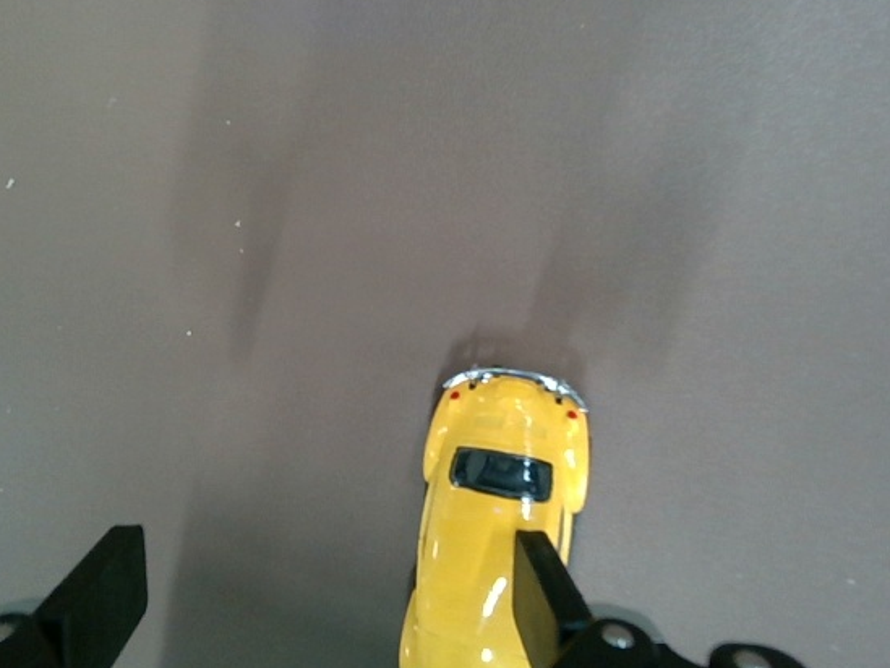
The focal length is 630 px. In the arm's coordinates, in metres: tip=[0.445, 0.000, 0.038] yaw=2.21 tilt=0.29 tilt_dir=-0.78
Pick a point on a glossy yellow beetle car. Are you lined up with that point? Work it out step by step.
Glossy yellow beetle car: pixel (503, 547)
Going straight down, the gripper lands at: (380, 477)
Offset right in the picture ≈ 0.042 m
Offset up in the picture ≈ 0.000 m
Picture right, in the arm's axes = (cos(yaw), sin(yaw)) = (cos(2.21), sin(2.21)) = (-0.597, 0.803)
Picture up, in the arm's axes = (-sin(yaw), cos(yaw)) = (-0.803, -0.597)
Move = offset right × picture right + offset up × picture up = 0.042 × (-0.597, 0.803) + 0.000 × (-0.803, -0.597) = (-0.025, 0.034) m
New position = tip + move = (0.445, 0.000) + (-0.025, 0.034) = (0.420, 0.034) m
Length of the move = √((-0.025)² + 0.034²) = 0.042 m
Lined up (within 0.02 m)? 0.042 ≥ 0.02, so no
